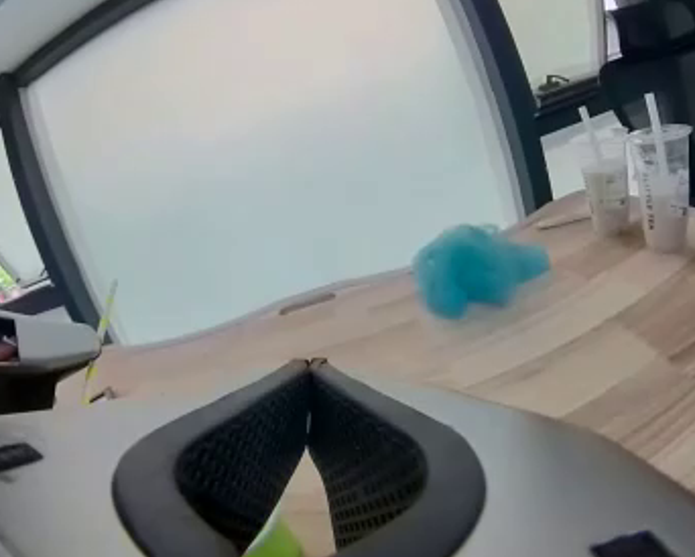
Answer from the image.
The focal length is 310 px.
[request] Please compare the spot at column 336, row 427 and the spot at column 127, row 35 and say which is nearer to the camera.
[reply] spot at column 336, row 427
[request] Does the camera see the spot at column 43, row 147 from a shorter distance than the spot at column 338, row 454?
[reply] No
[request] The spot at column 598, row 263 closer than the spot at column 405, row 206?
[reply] Yes
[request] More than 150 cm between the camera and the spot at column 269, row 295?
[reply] No
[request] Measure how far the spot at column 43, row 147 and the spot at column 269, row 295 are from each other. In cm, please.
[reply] 103.0
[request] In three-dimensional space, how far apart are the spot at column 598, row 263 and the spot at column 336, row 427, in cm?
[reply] 45.8
